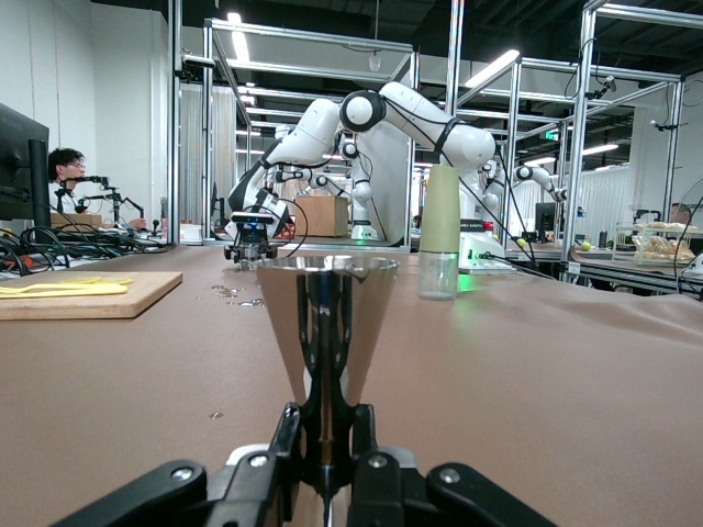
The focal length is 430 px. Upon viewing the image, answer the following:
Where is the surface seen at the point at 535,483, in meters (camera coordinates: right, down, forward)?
(0.093, 0.111, 0.217)

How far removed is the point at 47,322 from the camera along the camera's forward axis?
49.1 cm

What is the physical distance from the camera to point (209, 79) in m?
2.137

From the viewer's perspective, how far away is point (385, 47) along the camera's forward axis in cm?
250.6

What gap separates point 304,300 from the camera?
0.126 m

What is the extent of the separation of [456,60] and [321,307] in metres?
1.966

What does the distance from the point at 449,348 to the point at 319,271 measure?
356mm

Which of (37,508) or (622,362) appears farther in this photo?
(622,362)

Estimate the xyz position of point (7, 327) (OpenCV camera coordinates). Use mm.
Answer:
(-379, 65, 460)

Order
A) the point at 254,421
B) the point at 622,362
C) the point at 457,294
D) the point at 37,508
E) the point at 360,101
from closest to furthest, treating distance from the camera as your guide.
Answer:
the point at 37,508 → the point at 254,421 → the point at 622,362 → the point at 457,294 → the point at 360,101

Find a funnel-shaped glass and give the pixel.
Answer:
(326, 318)

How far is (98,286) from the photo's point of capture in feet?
1.968

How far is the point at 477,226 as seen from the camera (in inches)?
48.13

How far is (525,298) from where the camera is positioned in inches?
31.44

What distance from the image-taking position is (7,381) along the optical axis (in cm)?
31.9

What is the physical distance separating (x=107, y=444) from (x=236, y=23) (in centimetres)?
266.6

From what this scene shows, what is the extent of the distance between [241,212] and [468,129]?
605mm

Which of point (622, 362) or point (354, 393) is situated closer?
point (354, 393)
